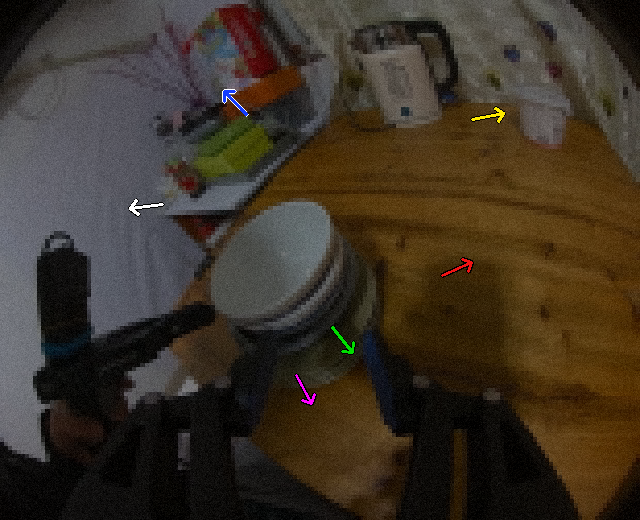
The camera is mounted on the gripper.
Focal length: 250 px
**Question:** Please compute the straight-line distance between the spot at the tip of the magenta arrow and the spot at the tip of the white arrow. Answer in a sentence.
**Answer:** Measured point to point, the spot at the tip of the magenta arrow and the spot at the tip of the white arrow are 1170 millimetres apart.

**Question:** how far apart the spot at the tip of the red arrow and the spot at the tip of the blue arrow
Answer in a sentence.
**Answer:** The actual distance between the spot at the tip of the red arrow and the spot at the tip of the blue arrow is close to 867 millimetres.

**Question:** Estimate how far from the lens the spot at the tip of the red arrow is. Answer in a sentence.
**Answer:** From the viewpoint of this photo, the spot at the tip of the red arrow is 212 millimetres away.

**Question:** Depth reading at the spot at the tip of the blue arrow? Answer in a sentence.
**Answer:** The spot at the tip of the blue arrow appears at a camera distance of 648 millimetres.

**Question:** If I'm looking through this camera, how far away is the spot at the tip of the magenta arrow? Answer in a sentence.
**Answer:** The distance from the camera to the spot at the tip of the magenta arrow is 194 millimetres.

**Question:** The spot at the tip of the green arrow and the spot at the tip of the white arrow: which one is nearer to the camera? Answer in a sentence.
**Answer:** Of the spot at the tip of the green arrow and the spot at the tip of the white arrow, the shallower in depth is the spot at the tip of the green arrow.

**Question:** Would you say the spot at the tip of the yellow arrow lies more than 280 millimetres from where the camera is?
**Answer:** Yes.

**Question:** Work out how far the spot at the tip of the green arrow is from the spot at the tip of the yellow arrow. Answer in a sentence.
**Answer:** The spot at the tip of the green arrow and the spot at the tip of the yellow arrow sit about 595 millimetres from each other.

